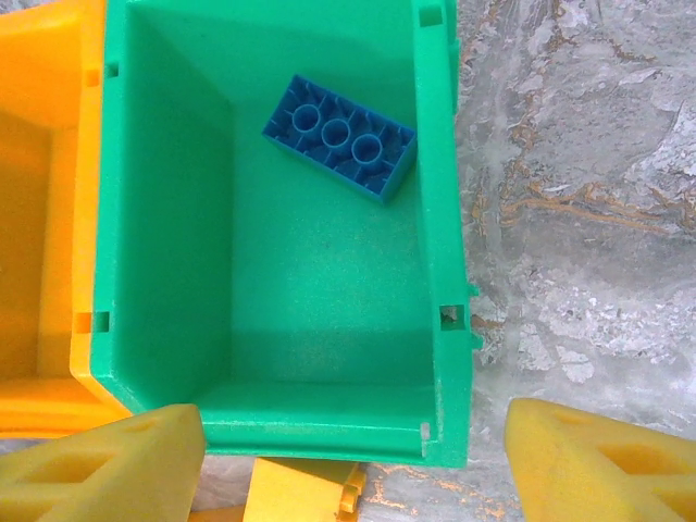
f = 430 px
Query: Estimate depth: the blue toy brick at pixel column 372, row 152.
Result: About 7.4 inches
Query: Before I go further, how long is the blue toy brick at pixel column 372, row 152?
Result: About 2.6 inches
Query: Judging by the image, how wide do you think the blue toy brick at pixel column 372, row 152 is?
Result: About 1.2 inches
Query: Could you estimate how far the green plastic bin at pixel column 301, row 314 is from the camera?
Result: About 8.0 inches
